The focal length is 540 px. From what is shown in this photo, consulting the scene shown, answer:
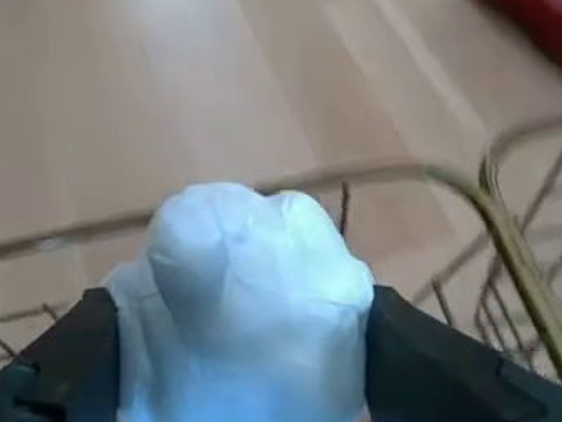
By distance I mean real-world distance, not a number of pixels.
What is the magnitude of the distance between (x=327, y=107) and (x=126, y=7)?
0.555 ft

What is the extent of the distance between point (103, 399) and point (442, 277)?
224mm

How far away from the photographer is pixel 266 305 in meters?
0.096

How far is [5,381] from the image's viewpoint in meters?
0.062

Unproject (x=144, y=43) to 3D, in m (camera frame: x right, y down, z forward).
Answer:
(-0.094, -0.115, 0.360)

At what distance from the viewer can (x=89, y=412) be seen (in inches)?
2.65

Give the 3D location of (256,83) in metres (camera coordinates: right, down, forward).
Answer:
(-0.017, -0.080, 0.341)

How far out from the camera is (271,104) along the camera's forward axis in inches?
13.09

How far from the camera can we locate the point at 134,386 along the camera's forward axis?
93mm

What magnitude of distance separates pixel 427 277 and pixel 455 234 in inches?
1.12

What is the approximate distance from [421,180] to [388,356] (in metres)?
0.226

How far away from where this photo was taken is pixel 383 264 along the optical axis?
0.927 ft

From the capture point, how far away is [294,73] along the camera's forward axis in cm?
34.4

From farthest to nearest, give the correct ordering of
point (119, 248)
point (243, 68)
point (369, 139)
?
point (243, 68)
point (369, 139)
point (119, 248)

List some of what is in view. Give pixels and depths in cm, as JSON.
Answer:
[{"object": "white garlic bulb", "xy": [236, 322], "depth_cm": 9.5}]

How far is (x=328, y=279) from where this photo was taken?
101 millimetres

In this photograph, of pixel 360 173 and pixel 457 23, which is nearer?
pixel 360 173

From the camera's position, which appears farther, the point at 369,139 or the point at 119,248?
the point at 369,139
